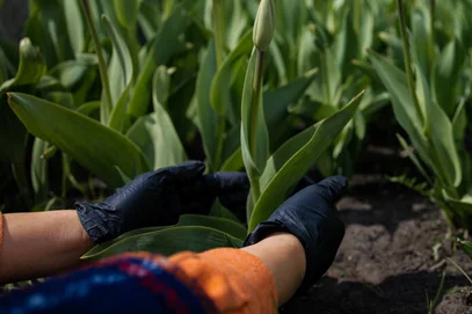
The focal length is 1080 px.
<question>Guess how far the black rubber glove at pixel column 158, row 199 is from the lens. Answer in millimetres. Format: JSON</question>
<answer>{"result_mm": 1032}</answer>
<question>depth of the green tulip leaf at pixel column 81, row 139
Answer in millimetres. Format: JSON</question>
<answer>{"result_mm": 1099}</answer>
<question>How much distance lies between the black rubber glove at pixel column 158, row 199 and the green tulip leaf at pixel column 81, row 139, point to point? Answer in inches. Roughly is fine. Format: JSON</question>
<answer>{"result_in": 5}</answer>
